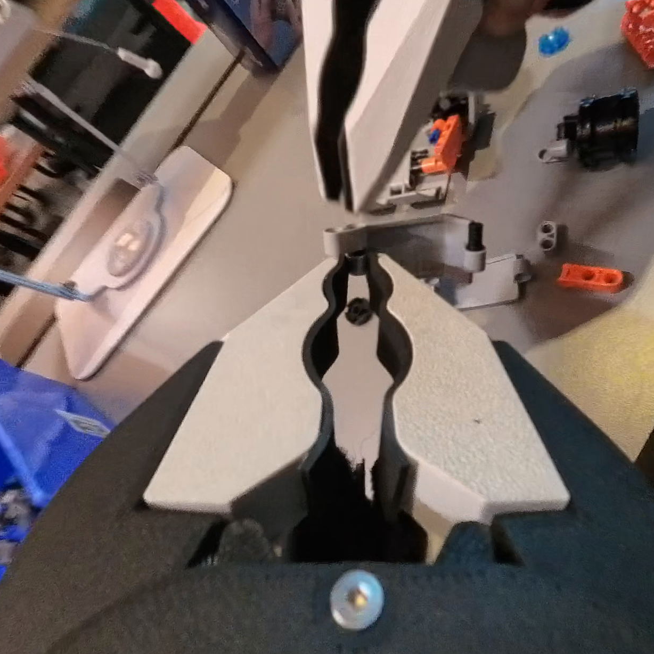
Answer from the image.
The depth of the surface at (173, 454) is 0.074 meters.
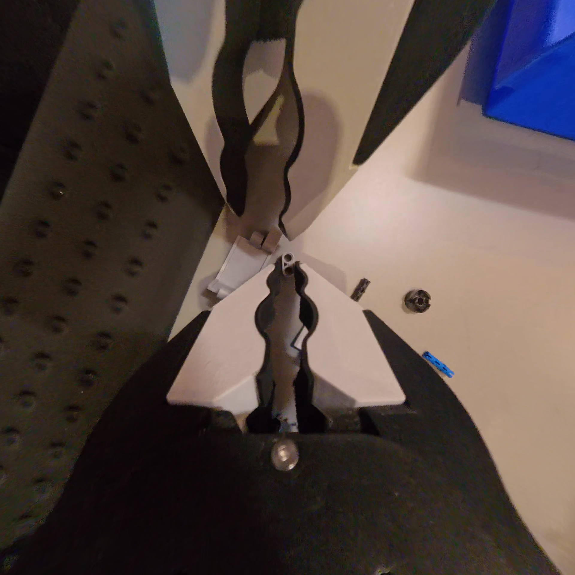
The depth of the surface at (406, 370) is 0.071 meters.
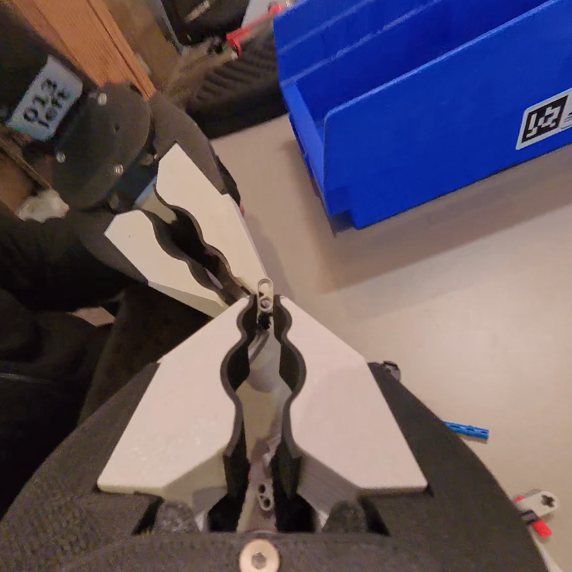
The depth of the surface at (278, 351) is 0.244 meters.
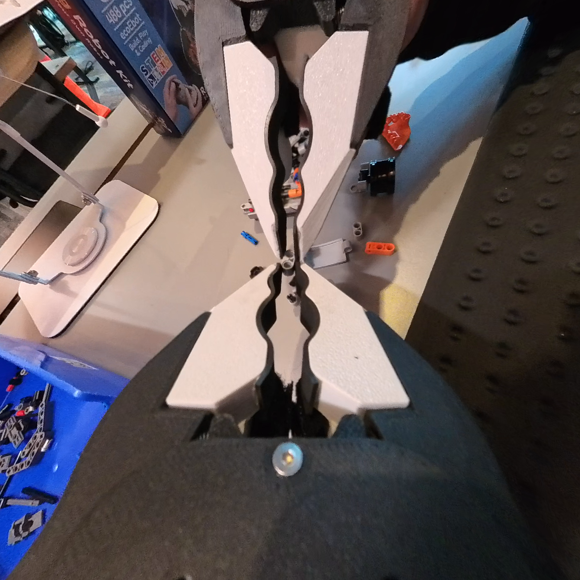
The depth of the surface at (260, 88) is 0.113 meters.
